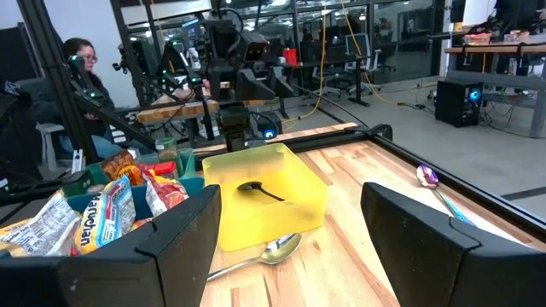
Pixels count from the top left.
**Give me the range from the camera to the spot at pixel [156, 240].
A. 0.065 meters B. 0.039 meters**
A

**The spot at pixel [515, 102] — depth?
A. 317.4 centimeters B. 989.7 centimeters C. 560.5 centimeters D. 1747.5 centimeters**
A

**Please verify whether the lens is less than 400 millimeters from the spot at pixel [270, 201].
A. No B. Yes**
A

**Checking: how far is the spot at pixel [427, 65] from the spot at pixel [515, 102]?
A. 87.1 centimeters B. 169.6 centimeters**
B

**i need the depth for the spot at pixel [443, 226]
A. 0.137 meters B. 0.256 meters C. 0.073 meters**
C

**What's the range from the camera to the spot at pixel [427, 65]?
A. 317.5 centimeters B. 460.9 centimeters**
B

